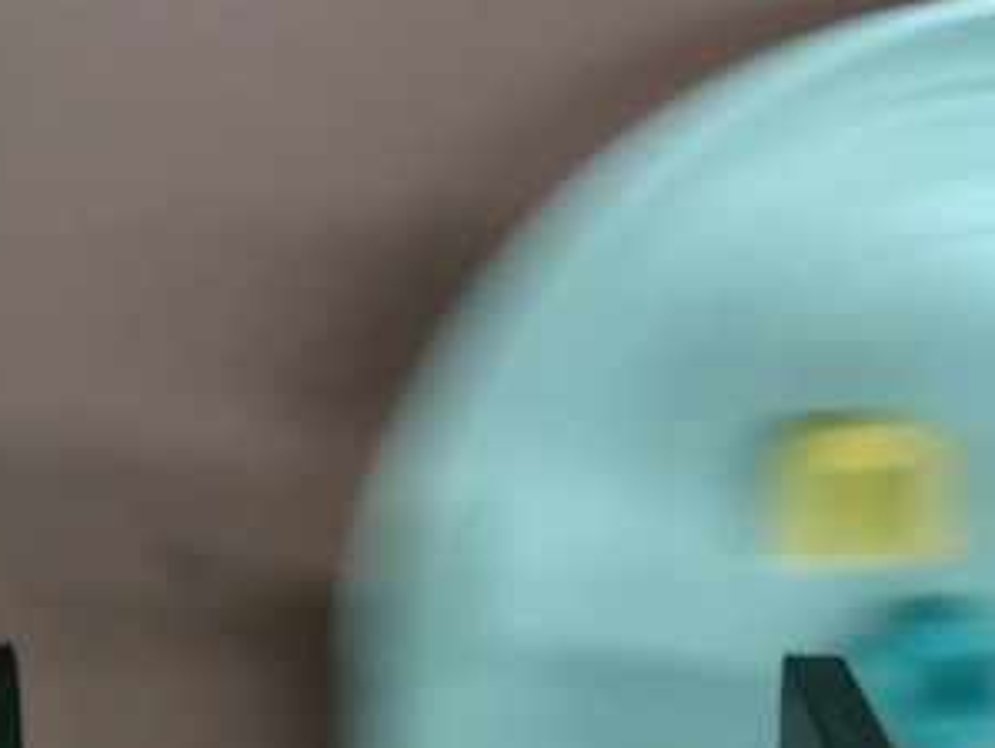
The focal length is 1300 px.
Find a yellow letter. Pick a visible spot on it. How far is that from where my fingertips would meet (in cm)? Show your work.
Where the fingertips would meet: pixel (410, 682), depth ≈ 16.4 cm
Yellow letter: pixel (866, 489), depth ≈ 20.7 cm
Forward = object depth − fingertip depth = 20.7 − 16.4 = 4.3 cm
Right of the fingertips ≈ 7.0 cm
Down from the fingertips ≈ -1.5 cm
Total distance = √(forward² + right² + down²) = √(4.3² + 7.0² + (-1.5)²) = 8.4 cm
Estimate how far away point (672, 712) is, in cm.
21.1
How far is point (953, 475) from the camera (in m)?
0.208
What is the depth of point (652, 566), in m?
0.207
